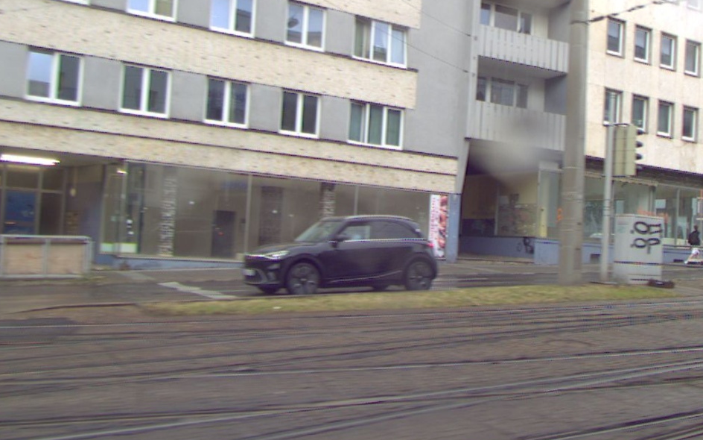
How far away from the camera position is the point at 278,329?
889 centimetres

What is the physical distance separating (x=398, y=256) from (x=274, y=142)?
29.5 feet

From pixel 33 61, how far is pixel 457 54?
1416 cm

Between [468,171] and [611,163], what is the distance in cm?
1665

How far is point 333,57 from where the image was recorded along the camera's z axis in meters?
24.1

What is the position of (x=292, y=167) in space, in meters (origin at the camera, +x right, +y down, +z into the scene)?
(-1.88, -1.61, 23.57)

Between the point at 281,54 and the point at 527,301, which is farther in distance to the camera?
the point at 281,54

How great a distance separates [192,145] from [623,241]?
12.6 metres

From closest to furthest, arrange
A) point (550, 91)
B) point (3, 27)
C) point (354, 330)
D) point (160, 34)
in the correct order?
point (354, 330) < point (3, 27) < point (160, 34) < point (550, 91)

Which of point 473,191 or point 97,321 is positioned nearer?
point 97,321

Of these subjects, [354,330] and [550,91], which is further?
[550,91]

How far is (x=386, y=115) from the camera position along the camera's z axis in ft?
83.3

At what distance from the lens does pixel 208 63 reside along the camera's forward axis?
72.8 feet

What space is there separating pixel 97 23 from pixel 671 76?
22869 millimetres

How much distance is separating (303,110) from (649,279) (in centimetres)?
1254

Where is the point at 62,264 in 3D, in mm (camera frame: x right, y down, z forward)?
(-6889, 1019, 17905)

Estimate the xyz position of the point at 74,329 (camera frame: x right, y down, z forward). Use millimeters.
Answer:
(-3263, 1233, 8855)

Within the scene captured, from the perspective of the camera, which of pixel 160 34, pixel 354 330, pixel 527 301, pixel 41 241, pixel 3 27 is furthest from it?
pixel 160 34

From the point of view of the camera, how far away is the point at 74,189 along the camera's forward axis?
24726 millimetres

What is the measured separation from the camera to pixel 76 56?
2058cm

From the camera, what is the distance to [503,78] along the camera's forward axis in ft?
87.2

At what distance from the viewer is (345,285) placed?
1327 cm

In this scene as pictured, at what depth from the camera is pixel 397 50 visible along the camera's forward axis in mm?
25652
